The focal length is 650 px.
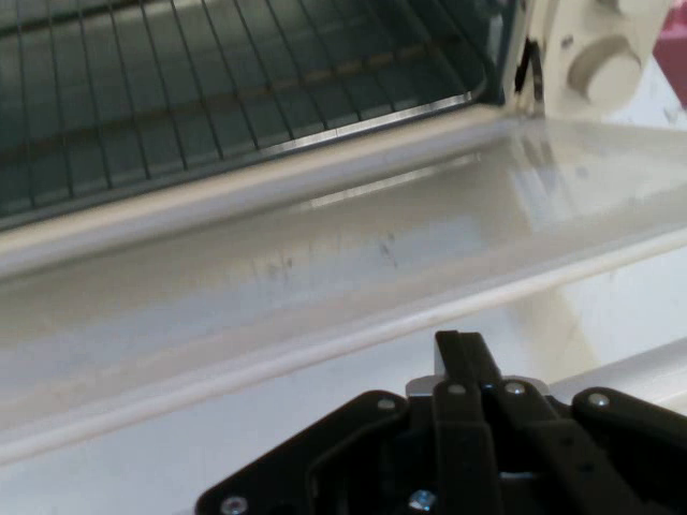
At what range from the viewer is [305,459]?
0.114 m

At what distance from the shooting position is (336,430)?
0.123 meters

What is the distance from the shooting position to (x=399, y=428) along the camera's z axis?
0.129 meters

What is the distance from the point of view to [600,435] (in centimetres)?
13.0

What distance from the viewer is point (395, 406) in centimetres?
13.2

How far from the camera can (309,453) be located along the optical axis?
4.58 inches

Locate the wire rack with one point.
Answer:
(215,86)

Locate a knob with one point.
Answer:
(607, 70)

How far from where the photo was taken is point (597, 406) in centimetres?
13.2

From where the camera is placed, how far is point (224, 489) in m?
0.106
